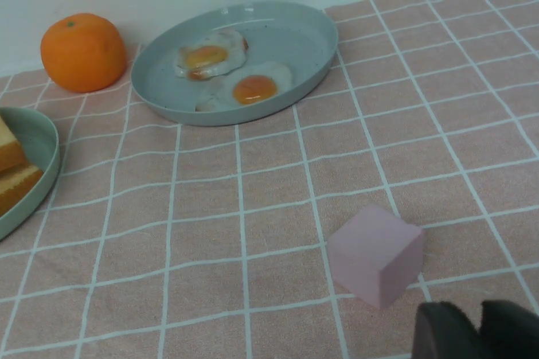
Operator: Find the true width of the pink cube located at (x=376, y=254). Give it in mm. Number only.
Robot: 49
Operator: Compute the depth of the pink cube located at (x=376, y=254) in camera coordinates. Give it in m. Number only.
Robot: 0.252
